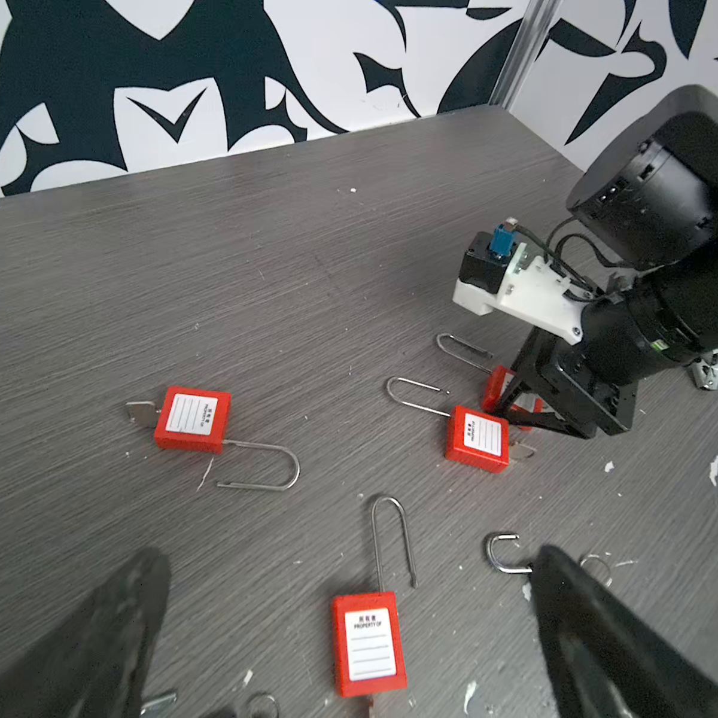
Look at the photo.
**Question:** In this picture, how far from the camera is the key near 137,410 (mm)? A rough figure will do. Say it as you would aloud.
**Answer:** two hundred ninety-one millimetres

**Question:** lateral delta fingertips to the key near 137,410
Measure in mm. A rough figure will do. Say it as you would aloud.
**Answer:** one hundred forty-eight millimetres left

